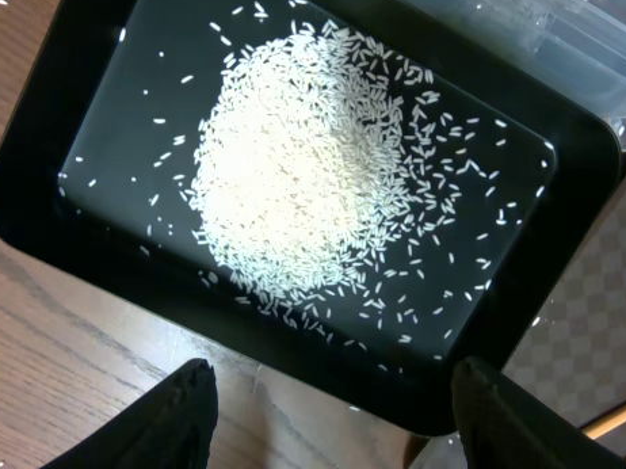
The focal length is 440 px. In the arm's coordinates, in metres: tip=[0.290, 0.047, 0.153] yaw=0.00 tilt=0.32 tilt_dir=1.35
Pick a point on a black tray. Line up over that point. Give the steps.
Black tray: at (79, 229)
Where the gripper would land: (309, 245)
Gap right in the picture ≈ -0.130 m
Gap up in the picture ≈ 0.009 m
Picture right, in the arm's axes = (cos(yaw), sin(yaw)) = (cos(0.00), sin(0.00)) = (1.000, 0.000)
Picture up, in the arm's axes = (-sin(yaw), cos(yaw)) = (0.000, 1.000)
Move = gap right · picture right + gap up · picture up = -0.130 · (1.000, 0.000) + 0.009 · (0.000, 1.000) = (-0.130, 0.009) m
Goal = tip + move = (0.290, 0.047) + (-0.130, 0.009) = (0.160, 0.056) m
Length of the move = √((-0.130)² + 0.009²) = 0.130 m
Lined up before the move (within 0.02 m)? 0.130 ≥ 0.02, so no
